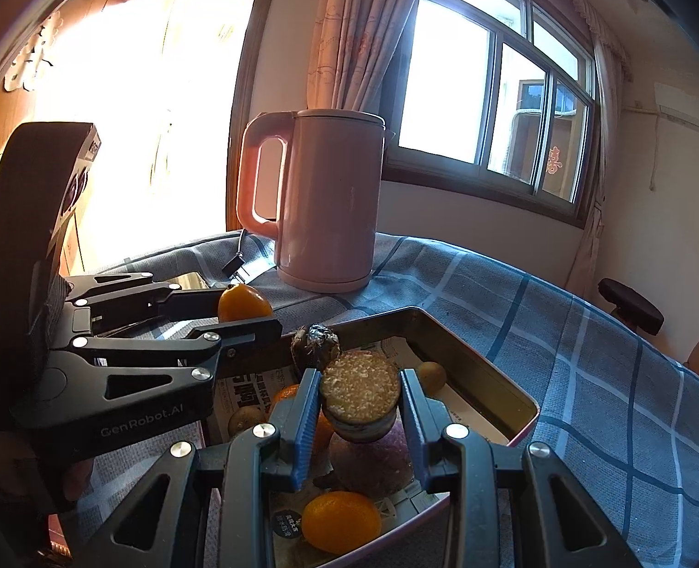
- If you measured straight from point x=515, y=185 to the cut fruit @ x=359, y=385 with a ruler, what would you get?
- 168.0 centimetres
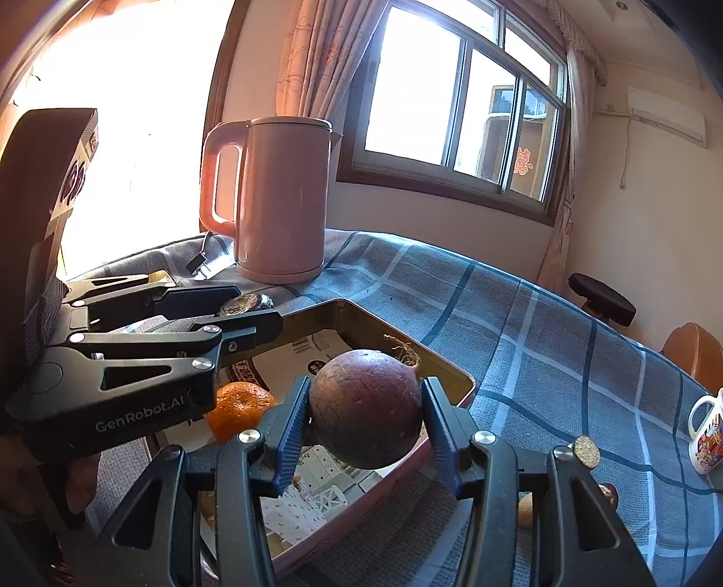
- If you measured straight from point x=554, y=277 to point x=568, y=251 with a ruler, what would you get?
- 32.5 centimetres
